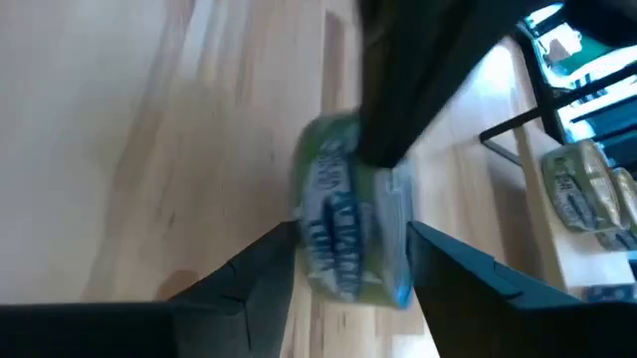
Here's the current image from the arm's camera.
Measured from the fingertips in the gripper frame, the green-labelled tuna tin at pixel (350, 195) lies 0.002 m left, 0.014 m up and 0.001 m forward.
